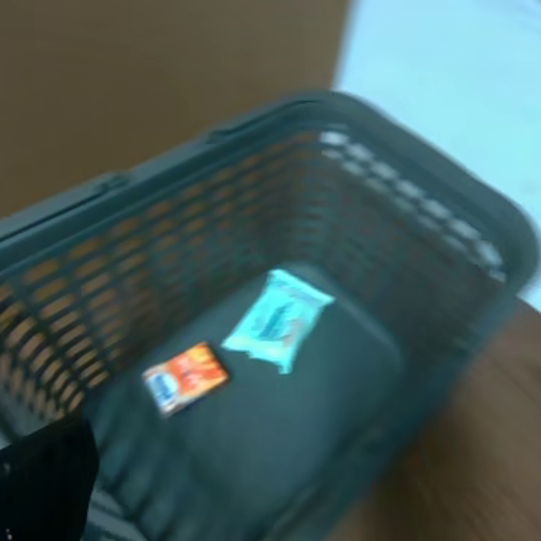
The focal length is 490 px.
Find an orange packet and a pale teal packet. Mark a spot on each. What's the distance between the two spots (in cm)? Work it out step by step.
Orange packet: at (187, 376), depth ≈ 52.7 cm
Pale teal packet: at (269, 332), depth ≈ 59.2 cm
Gap in the image plane ≈ 9.1 cm
Depth gap = 59.2 - 52.7 = 6.5 cm
Distance = √(gap in the image plane² + depth gap²) = √(9.1² + 6.5²) = 11.2 cm
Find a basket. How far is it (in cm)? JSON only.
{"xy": [113, 277], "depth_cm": 43.7}
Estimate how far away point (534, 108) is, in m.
0.600
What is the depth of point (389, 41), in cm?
68.9
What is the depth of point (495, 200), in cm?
46.0
